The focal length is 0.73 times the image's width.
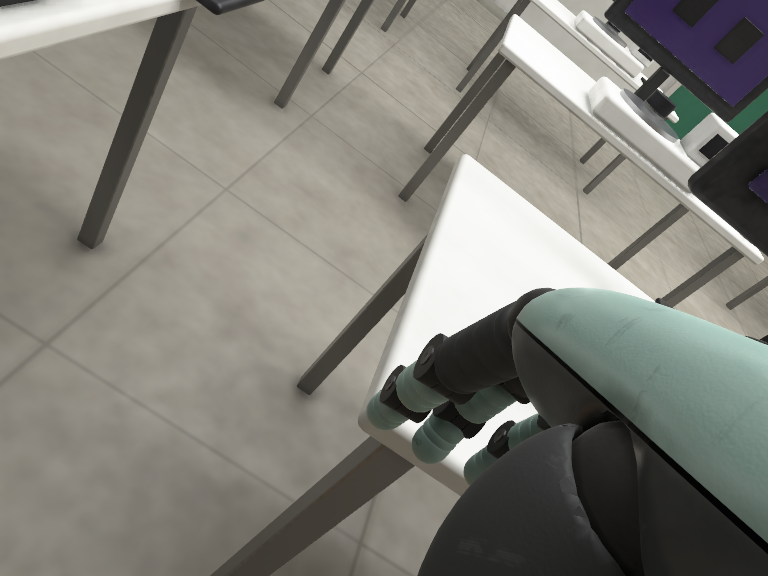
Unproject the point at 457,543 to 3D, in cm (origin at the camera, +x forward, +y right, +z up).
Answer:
(7.7, 1.0, -3.5)

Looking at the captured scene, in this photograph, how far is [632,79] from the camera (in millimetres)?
3575

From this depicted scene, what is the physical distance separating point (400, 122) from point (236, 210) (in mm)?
1453

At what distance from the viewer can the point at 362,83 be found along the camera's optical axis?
301.4cm

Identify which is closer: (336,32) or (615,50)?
(336,32)

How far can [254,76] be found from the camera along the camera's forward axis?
239.1cm

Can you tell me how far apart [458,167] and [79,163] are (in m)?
1.082

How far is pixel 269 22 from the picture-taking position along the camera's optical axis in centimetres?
283.2

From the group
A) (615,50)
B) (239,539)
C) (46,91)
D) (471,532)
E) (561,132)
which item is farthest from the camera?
(561,132)

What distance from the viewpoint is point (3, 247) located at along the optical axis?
125.0 cm

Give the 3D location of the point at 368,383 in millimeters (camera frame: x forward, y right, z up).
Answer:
(1621, -44, -272)

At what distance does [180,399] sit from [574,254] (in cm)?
88.6

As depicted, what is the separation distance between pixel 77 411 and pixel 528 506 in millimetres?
1234

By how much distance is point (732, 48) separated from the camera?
227.8 cm

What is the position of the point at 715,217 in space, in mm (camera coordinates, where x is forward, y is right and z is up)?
(2145, 1249, 266)

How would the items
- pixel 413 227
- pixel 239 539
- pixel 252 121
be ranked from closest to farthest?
pixel 239 539 < pixel 252 121 < pixel 413 227

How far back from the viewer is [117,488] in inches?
42.11

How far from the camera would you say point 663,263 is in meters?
4.063

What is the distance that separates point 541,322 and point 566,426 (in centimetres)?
2.9

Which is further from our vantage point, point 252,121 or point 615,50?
point 615,50

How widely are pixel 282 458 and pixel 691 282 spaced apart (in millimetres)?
1854

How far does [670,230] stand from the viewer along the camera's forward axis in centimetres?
480.4

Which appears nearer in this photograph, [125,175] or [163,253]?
[125,175]
